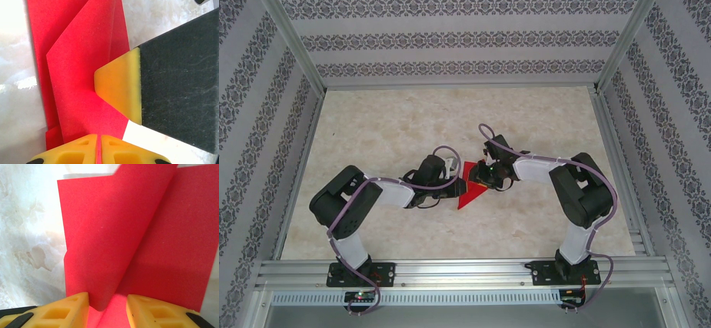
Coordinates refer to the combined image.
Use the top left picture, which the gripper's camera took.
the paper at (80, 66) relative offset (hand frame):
1cm to the left; 3cm up; 3cm forward
